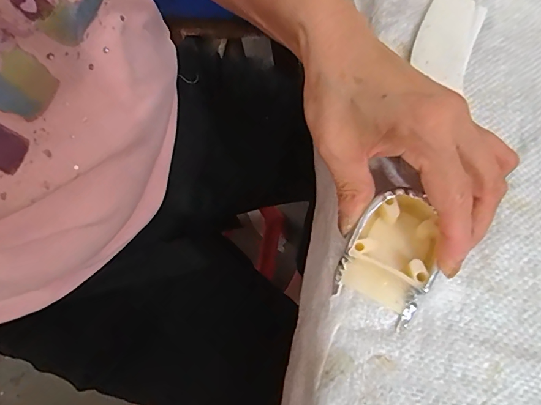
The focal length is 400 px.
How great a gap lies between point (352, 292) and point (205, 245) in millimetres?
196

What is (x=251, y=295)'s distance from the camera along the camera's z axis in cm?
38.1

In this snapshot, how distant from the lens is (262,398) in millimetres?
351

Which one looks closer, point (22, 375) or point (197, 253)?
point (197, 253)

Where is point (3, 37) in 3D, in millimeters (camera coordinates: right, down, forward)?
(-121, -75, 182)

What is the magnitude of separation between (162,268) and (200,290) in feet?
0.135

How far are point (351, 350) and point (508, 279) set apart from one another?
0.093 m

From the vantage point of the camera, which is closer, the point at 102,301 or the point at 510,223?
the point at 510,223

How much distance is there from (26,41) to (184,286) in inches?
9.51

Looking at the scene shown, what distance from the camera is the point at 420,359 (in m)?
0.202

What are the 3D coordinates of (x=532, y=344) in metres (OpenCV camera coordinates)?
(0.133, 0.072, 0.202)

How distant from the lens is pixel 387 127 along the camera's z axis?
0.184 meters

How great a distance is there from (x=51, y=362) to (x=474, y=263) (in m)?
0.361

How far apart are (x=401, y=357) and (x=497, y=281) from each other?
0.067 meters

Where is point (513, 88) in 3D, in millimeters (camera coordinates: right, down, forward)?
(163, -76, 265)

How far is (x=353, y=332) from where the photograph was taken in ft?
0.690

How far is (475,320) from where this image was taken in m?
0.208

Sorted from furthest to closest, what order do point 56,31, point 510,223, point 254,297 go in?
point 254,297 → point 510,223 → point 56,31

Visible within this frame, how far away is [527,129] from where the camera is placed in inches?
9.95

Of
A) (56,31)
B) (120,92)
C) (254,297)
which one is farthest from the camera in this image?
(254,297)

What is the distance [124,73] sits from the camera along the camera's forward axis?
0.843 ft

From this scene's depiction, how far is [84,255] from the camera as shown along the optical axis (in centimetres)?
27.3

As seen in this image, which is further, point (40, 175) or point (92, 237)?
point (92, 237)
